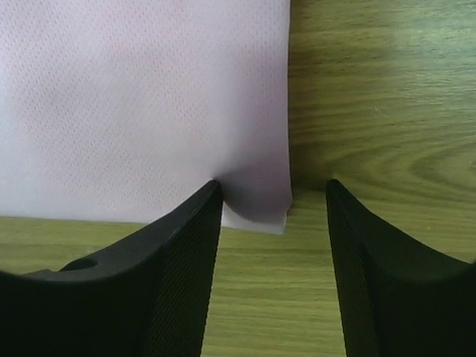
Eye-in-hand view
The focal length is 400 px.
fingertip distance (the pink cloth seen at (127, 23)): 0.076 m
